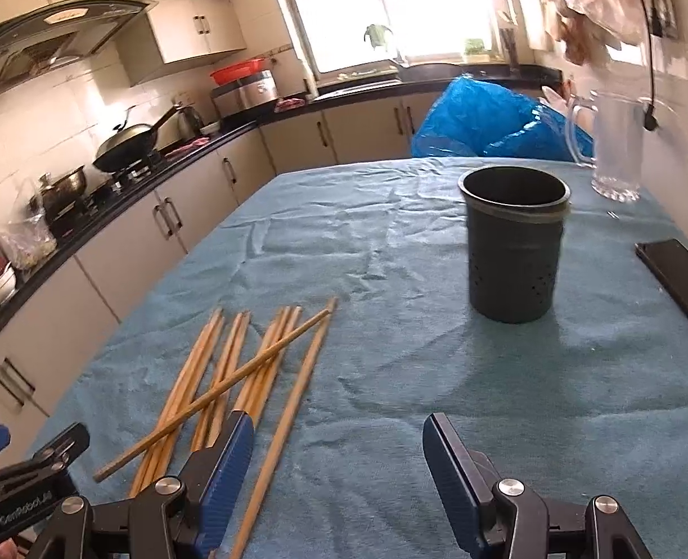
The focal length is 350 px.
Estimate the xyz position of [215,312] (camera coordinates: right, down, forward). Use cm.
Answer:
(-13.3, 3.2, 34.0)

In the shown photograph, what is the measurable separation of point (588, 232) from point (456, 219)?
0.160m

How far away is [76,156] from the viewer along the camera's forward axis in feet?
3.834

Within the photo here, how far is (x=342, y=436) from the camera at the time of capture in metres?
0.200

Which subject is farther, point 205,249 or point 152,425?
point 205,249

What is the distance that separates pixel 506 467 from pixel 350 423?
0.102m

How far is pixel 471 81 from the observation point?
2.288 feet

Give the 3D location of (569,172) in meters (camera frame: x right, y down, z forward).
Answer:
(0.360, -0.186, 0.452)

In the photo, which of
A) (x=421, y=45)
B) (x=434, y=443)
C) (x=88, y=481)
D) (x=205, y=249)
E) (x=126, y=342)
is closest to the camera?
(x=434, y=443)

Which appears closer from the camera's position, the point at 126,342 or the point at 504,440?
the point at 504,440

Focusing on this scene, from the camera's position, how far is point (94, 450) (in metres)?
0.220

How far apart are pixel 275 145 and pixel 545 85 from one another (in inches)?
51.71

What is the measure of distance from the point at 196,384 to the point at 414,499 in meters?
0.197

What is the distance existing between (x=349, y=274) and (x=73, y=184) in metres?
1.152

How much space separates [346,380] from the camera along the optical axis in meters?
0.238

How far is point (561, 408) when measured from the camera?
175mm

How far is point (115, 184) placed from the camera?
106.1 centimetres

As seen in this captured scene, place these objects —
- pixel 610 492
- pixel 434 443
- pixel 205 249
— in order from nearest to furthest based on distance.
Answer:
1. pixel 434 443
2. pixel 610 492
3. pixel 205 249

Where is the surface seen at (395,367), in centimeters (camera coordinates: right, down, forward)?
(3.7, 6.2, 23.7)

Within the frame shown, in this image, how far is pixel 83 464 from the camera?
0.208 m

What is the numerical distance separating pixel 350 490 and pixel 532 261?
0.609 ft

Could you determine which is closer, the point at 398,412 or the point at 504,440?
the point at 504,440

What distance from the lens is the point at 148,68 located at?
1317 mm
